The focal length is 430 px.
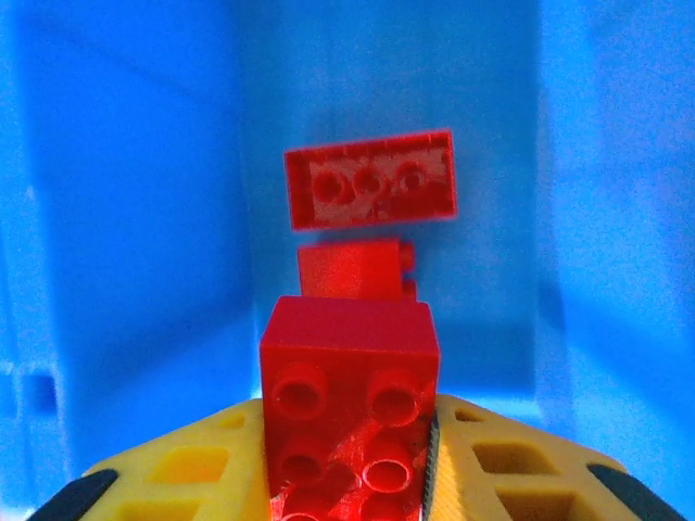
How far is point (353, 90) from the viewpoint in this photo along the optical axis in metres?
0.183

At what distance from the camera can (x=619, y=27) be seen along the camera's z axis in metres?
0.124

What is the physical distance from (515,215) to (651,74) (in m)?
0.073

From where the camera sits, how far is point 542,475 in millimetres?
60

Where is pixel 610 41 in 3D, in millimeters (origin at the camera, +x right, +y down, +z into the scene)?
(81, -67, 128)

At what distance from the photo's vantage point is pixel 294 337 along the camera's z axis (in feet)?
0.245

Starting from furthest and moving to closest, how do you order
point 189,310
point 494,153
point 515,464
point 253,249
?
1. point 253,249
2. point 494,153
3. point 189,310
4. point 515,464

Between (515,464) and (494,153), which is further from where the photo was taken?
(494,153)

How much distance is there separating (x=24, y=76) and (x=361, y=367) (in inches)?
3.65

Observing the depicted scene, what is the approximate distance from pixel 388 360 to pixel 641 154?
0.097 metres

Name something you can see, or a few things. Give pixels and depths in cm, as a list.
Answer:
- red lego (348,413): 7.6 cm

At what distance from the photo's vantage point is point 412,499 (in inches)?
3.20

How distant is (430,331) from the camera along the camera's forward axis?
7.9 cm

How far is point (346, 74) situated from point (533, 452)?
163mm

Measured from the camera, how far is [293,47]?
18.6 centimetres

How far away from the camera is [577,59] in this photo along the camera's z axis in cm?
14.7

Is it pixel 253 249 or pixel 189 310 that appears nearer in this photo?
pixel 189 310

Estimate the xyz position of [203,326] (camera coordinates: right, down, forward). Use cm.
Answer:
(-5.1, 2.4, 15.6)
